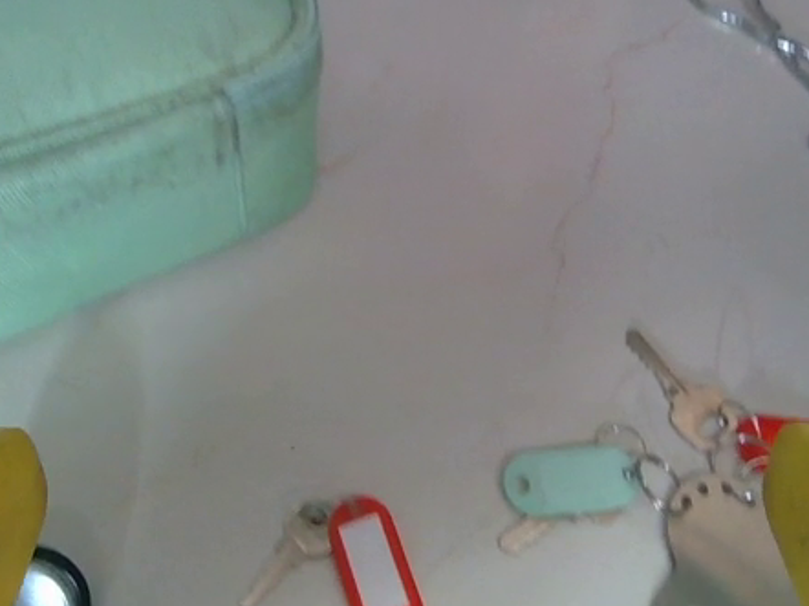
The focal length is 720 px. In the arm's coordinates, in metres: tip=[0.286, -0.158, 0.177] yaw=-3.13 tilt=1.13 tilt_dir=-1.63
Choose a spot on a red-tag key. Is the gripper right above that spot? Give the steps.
Red-tag key: at (376, 568)
Where the gripper would land: below the image
Error right in the image ≈ 0.015 m
Error up in the image ≈ 0.021 m
Image right, in the arm's axes = (cos(yaw), sin(yaw)) = (cos(-3.13), sin(-3.13)) = (-1.000, -0.012)
Image up, in the arm's axes = (-sin(yaw), cos(yaw)) = (0.012, -1.000)
Move = error right × image right + error up × image up = 0.015 × (-1.000, -0.012) + 0.021 × (0.012, -1.000) = (-0.015, -0.021) m
Goal = tip + move = (0.286, -0.158) + (-0.015, -0.021) = (0.271, -0.179) m
Length of the move = √((-0.015)² + (-0.021)²) = 0.026 m
Lined up (within 0.02 m)? 0.026 ≥ 0.02, so no
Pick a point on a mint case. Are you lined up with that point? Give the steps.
Mint case: at (24, 70)
Where the gripper would land: below the image
Error right in the image ≈ -0.108 m
Error up in the image ≈ 0.140 m
Image right, in the arm's axes = (cos(yaw), sin(yaw)) = (cos(-3.13), sin(-3.13)) = (-1.000, -0.012)
Image up, in the arm's axes = (-sin(yaw), cos(yaw)) = (0.012, -1.000)
Move = error right × image right + error up × image up = -0.108 × (-1.000, -0.012) + 0.140 × (0.012, -1.000) = (0.110, -0.139) m
Goal = tip + move = (0.286, -0.158) + (0.110, -0.139) = (0.396, -0.297) m
Length of the move = √(0.110² + (-0.139)²) = 0.177 m
Lined up (within 0.02 m)? 0.177 ≥ 0.02, so no
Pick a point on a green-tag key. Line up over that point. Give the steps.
Green-tag key: at (570, 478)
Where the gripper would land: below the image
Error right in the image ≈ 0.085 m
Error up in the image ≈ 0.052 m
Image right, in the arm's axes = (cos(yaw), sin(yaw)) = (cos(-3.13), sin(-3.13)) = (-1.000, -0.012)
Image up, in the arm's axes = (-sin(yaw), cos(yaw)) = (0.012, -1.000)
Move = error right × image right + error up × image up = 0.085 × (-1.000, -0.012) + 0.052 × (0.012, -1.000) = (-0.084, -0.053) m
Goal = tip + move = (0.286, -0.158) + (-0.084, -0.053) = (0.202, -0.211) m
Length of the move = √((-0.084)² + (-0.053)²) = 0.099 m
Lined up before moving (within 0.02 m)? 0.099 ≥ 0.02, so no
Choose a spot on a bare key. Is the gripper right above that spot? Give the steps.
Bare key: at (679, 396)
Where the gripper would land: below the image
Error right in the image ≈ 0.135 m
Error up in the image ≈ 0.085 m
Image right, in the arm's axes = (cos(yaw), sin(yaw)) = (cos(-3.13), sin(-3.13)) = (-1.000, -0.012)
Image up, in the arm's axes = (-sin(yaw), cos(yaw)) = (0.012, -1.000)
Move = error right × image right + error up × image up = 0.135 × (-1.000, -0.012) + 0.085 × (0.012, -1.000) = (-0.134, -0.087) m
Goal = tip + move = (0.286, -0.158) + (-0.134, -0.087) = (0.152, -0.245) m
Length of the move = √((-0.134)² + (-0.087)²) = 0.160 m
Lined up (within 0.02 m)? 0.160 ≥ 0.02, so no
